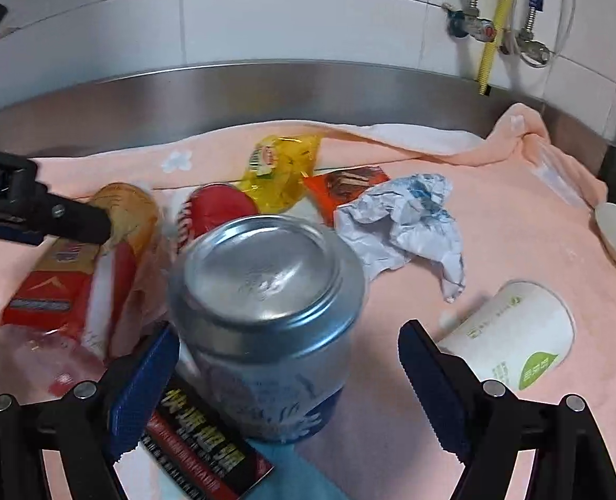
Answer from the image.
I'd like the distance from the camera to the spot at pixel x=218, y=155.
About 34.5 centimeters.
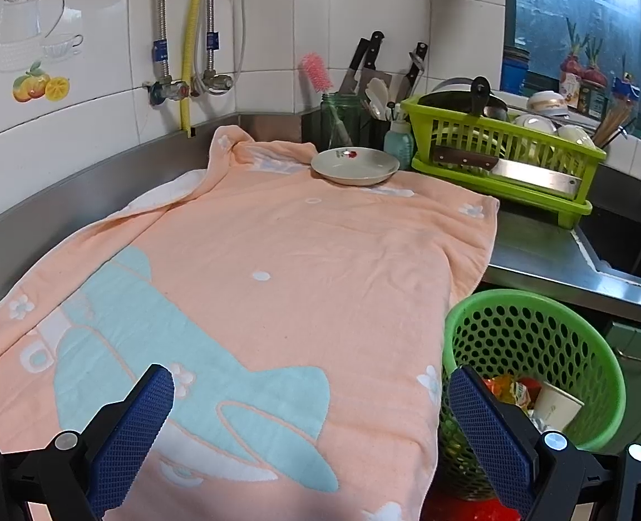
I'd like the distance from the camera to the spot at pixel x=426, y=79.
About 79.2 centimeters.
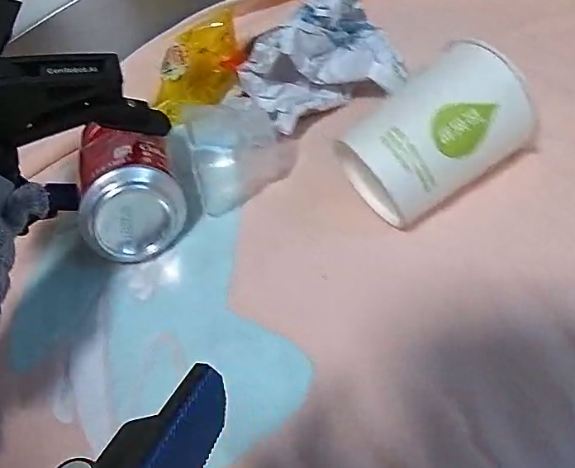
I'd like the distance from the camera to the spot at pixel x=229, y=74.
About 41.2 centimeters.
